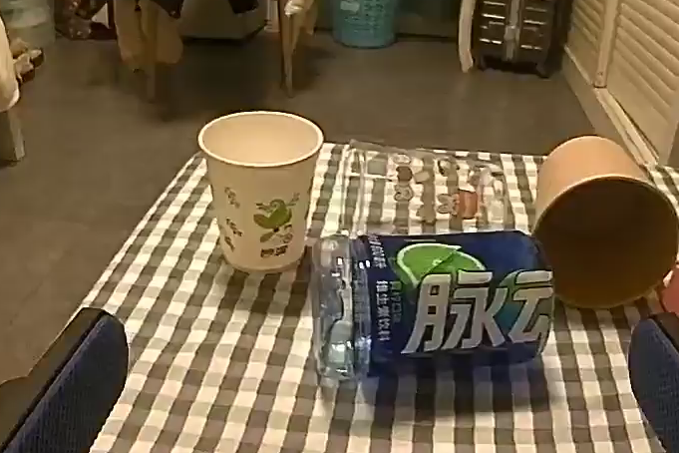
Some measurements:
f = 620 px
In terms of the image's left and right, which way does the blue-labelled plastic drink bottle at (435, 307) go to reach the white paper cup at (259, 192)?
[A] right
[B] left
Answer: B
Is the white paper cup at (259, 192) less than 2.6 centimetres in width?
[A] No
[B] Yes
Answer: A
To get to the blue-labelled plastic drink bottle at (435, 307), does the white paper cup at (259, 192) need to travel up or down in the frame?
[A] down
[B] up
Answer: A
